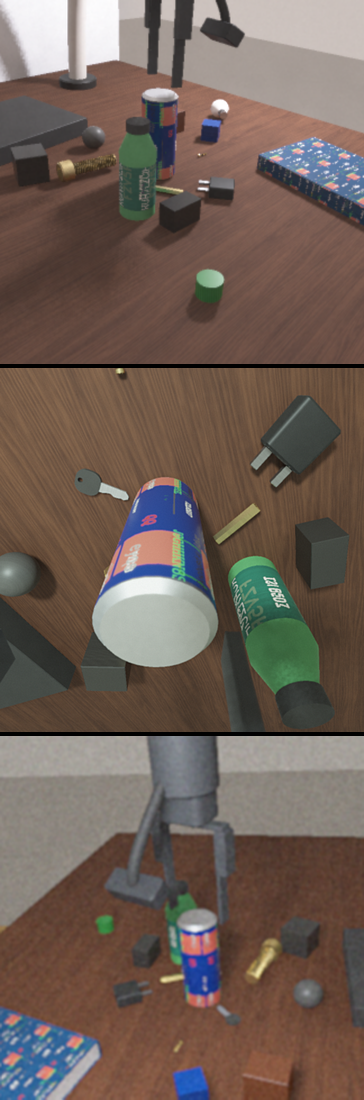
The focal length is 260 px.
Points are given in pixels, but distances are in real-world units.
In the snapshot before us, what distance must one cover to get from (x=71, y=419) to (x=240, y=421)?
0.396ft

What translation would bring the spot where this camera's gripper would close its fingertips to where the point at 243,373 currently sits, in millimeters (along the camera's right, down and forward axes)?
(63, -149, 82)

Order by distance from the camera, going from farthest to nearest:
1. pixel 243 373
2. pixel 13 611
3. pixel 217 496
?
pixel 13 611 > pixel 217 496 > pixel 243 373

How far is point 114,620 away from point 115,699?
349mm

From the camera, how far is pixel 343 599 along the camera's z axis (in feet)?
0.92

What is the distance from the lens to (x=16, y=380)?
169 millimetres

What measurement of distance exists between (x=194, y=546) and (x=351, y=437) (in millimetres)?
160

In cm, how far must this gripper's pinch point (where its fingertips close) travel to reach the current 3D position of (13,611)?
25.2

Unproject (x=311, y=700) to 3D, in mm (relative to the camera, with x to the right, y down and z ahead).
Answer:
(72, 84, 143)

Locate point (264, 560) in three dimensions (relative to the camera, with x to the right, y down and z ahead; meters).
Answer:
(0.079, 0.010, 0.244)

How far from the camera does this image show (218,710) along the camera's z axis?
0.40 meters

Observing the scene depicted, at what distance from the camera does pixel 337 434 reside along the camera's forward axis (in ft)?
0.57

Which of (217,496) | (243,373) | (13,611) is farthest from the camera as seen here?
(13,611)

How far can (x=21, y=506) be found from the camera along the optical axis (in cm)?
21.6

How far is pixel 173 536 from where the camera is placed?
0.406 ft

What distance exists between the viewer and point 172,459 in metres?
0.20

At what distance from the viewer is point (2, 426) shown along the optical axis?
184mm

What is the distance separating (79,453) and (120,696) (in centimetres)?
34.1

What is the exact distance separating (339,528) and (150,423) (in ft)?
0.56

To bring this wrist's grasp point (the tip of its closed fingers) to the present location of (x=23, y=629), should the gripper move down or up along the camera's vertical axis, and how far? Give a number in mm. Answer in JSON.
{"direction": "down", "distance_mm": 54}

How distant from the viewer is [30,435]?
18.7 cm

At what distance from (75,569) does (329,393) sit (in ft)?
0.83

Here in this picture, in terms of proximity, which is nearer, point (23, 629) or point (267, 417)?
point (267, 417)

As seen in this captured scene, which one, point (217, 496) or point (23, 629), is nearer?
point (217, 496)

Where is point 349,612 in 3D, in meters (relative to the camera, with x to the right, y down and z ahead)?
(0.191, 0.071, 0.292)

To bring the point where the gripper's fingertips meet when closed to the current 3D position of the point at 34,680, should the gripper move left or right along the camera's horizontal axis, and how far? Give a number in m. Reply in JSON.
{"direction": "left", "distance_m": 0.149}
